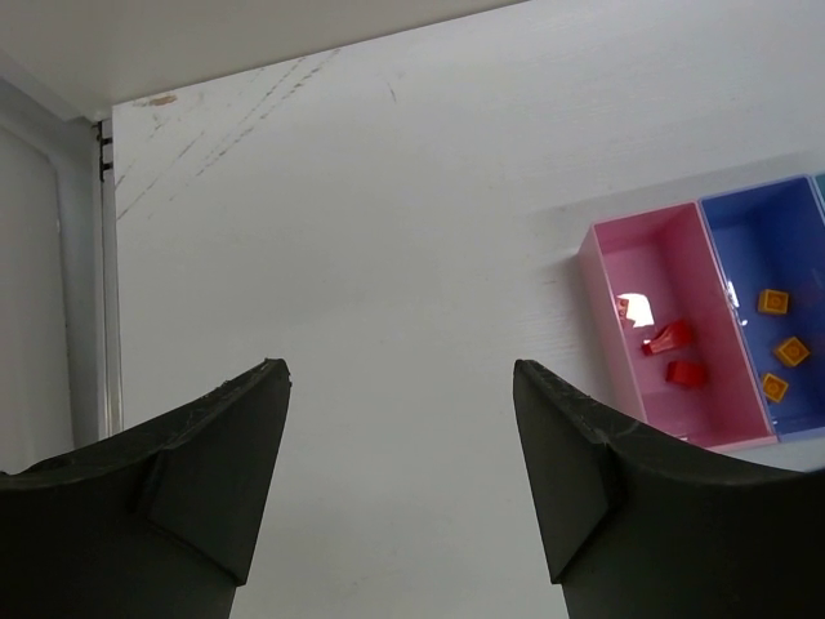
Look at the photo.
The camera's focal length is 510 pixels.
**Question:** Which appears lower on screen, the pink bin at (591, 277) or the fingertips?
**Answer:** The fingertips

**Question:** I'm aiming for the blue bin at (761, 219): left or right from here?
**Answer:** right

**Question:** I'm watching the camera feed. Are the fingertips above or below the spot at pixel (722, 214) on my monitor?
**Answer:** Below

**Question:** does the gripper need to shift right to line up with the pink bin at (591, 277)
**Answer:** Yes

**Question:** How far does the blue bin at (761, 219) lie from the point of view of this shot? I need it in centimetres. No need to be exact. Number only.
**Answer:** 40

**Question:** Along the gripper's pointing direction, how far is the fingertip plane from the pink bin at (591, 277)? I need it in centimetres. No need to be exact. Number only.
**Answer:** 19

